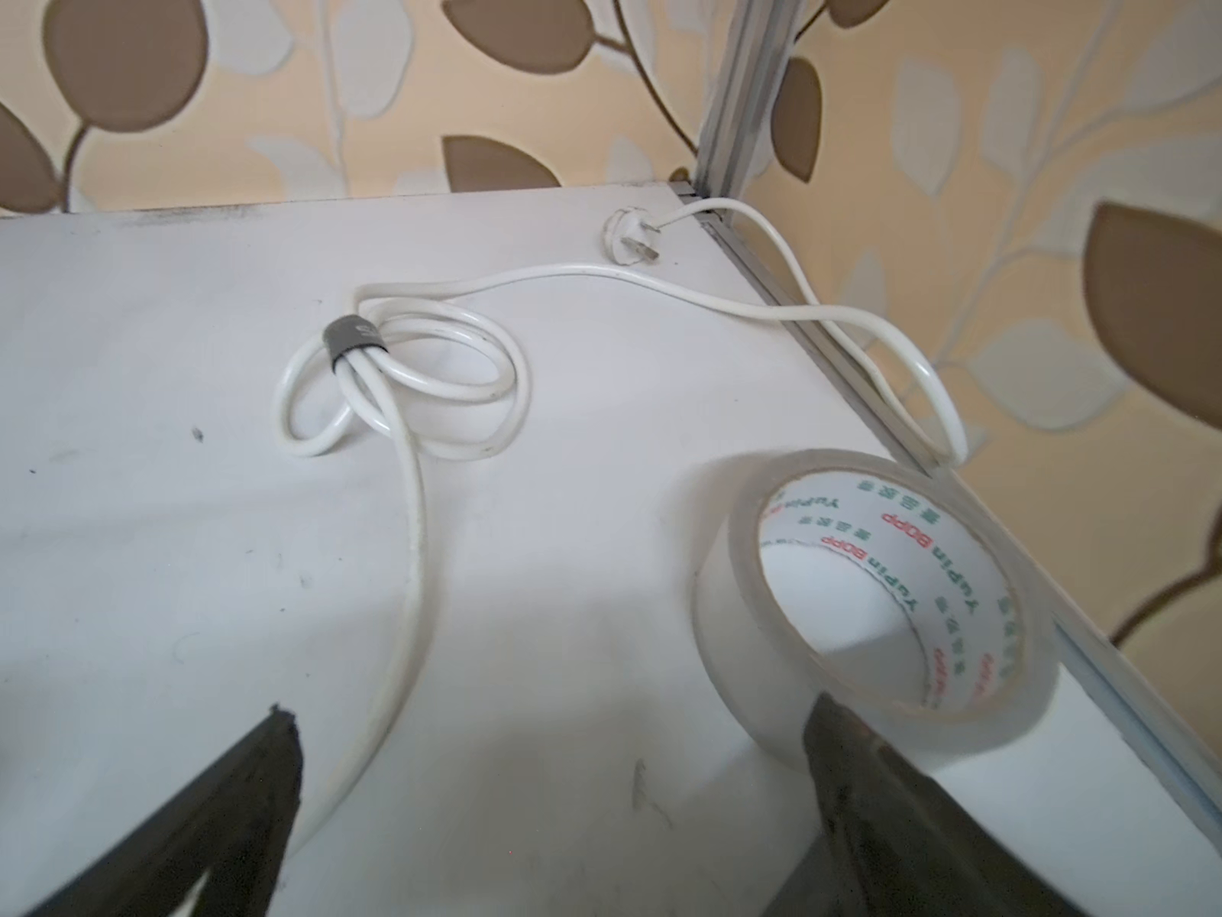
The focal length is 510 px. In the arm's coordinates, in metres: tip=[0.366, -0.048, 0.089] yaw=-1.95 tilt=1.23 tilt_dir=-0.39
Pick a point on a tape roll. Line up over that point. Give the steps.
Tape roll: at (875, 602)
Spot straight below the gripper: (539, 827)
Error right in the picture ≈ 0.130 m
Error up in the picture ≈ 0.071 m
Picture right, in the arm's axes = (cos(yaw), sin(yaw)) = (cos(-1.95), sin(-1.95)) = (-0.370, -0.929)
Picture up, in the arm's axes = (-sin(yaw), cos(yaw)) = (0.929, -0.370)
Move = error right × picture right + error up × picture up = 0.130 × (-0.370, -0.929) + 0.071 × (0.929, -0.370) = (0.018, -0.147) m
Target = tip + move = (0.366, -0.048) + (0.018, -0.147) = (0.384, -0.195) m
Length of the move = √(0.018² + (-0.147)²) = 0.148 m
Lined up before the move (within 0.02 m)? 0.148 ≥ 0.02, so no
